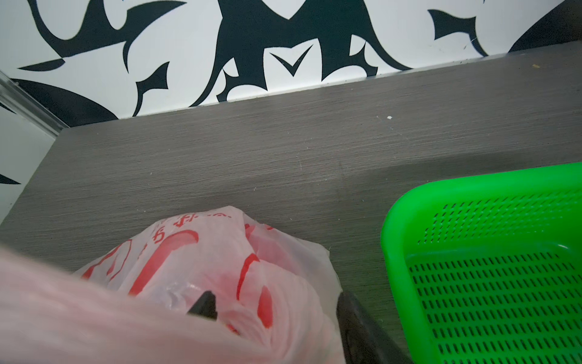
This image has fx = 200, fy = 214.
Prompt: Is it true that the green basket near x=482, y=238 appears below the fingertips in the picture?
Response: No.

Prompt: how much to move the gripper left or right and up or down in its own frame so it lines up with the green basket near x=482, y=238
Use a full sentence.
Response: To line the gripper up with the green basket near x=482, y=238 in its own frame, it should move 222 mm right and 65 mm down.

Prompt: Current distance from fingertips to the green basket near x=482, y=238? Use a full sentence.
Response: The distance separating the green basket near x=482, y=238 from the fingertips is 259 mm.

